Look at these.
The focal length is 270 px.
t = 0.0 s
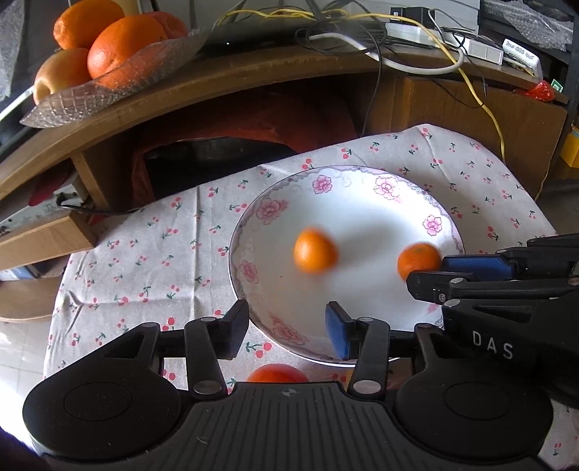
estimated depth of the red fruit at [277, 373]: 14.4 cm
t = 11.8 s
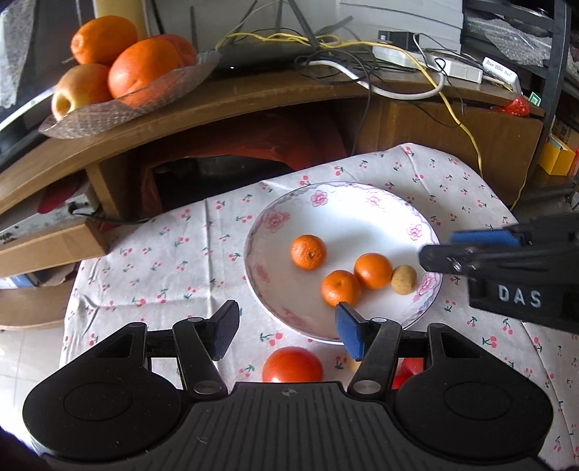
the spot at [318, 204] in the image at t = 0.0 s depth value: 25.5 cm
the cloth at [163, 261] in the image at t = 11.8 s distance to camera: 28.5 cm
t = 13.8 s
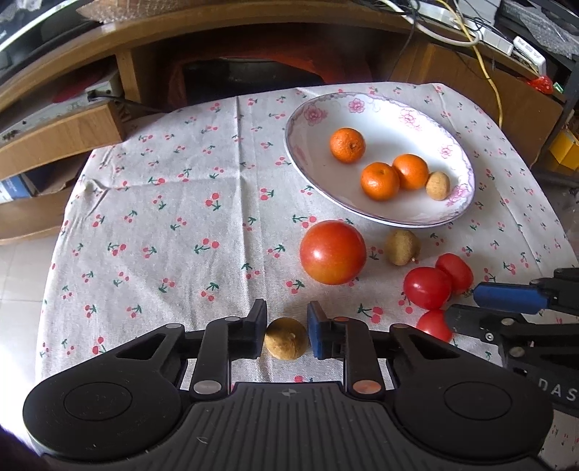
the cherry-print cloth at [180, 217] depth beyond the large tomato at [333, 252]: 5.1 cm
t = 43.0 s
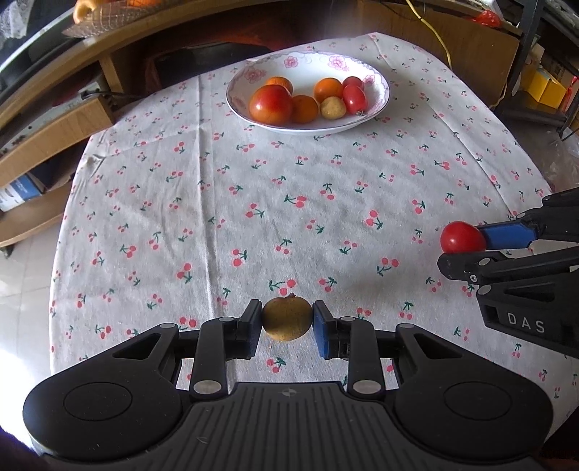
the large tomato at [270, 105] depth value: 22.5 cm
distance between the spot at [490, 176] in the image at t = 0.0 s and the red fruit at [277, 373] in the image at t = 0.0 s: 33.3 cm
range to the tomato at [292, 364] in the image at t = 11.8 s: 17.0 cm
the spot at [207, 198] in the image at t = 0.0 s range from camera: 29.5 cm
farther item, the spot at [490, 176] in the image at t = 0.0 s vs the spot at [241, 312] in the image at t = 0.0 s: the spot at [490, 176] in the image at t = 0.0 s
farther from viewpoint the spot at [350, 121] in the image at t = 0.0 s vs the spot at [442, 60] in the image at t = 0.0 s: the spot at [350, 121] in the image at t = 0.0 s
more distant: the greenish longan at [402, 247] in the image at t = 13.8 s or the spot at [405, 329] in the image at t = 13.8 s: the greenish longan at [402, 247] in the image at t = 13.8 s
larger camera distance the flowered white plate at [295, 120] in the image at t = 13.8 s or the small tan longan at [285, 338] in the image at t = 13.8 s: the flowered white plate
